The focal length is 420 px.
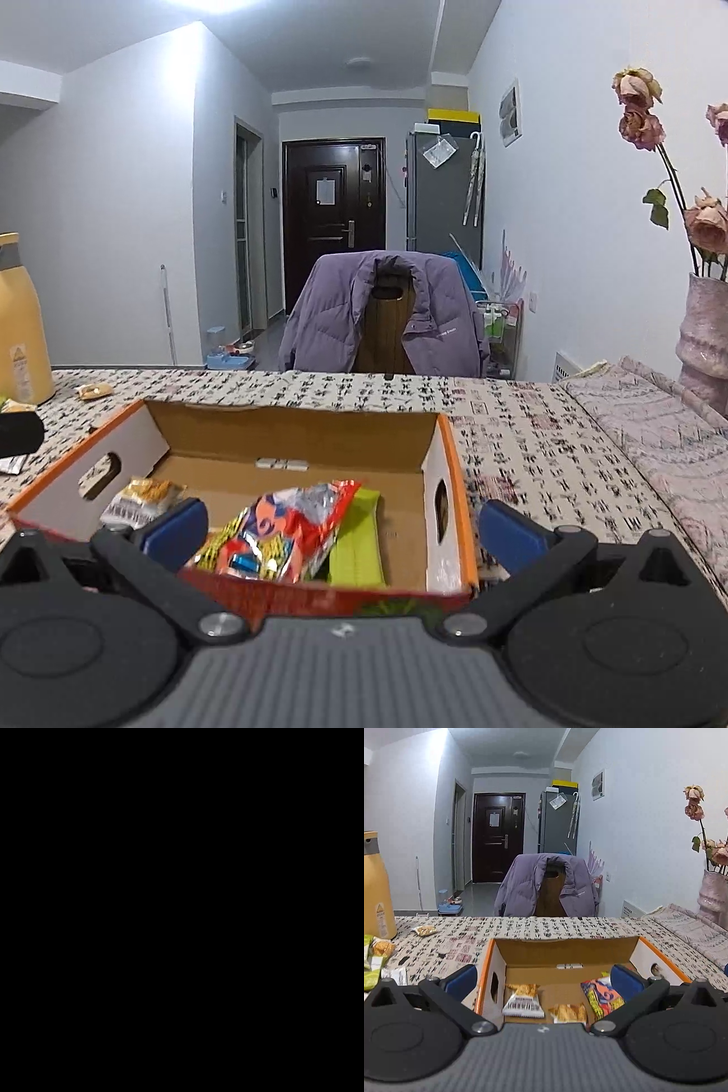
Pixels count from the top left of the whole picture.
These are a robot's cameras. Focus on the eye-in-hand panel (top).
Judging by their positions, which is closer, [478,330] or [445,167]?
[478,330]

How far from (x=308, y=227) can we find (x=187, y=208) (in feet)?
7.34

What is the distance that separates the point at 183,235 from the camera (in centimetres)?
256.1

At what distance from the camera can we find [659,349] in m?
0.82

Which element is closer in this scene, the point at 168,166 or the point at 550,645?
the point at 550,645

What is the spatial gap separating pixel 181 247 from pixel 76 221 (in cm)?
100.1

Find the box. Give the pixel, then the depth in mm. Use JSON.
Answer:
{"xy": [446, 441], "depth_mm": 339}

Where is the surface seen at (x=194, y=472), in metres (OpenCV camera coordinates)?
(-0.179, 0.113, 0.406)

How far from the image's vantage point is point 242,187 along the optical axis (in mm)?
3576

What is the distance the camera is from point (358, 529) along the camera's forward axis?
11.73 inches

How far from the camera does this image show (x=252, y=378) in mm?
683

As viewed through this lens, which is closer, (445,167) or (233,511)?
(233,511)

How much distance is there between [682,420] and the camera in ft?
1.59

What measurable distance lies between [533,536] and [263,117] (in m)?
4.64

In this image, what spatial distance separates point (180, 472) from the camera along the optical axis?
1.319 feet

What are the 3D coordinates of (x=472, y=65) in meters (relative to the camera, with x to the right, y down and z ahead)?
(0.929, -2.535, 2.765)

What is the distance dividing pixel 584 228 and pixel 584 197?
0.11 meters

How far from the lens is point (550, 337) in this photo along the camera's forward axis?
1595 mm
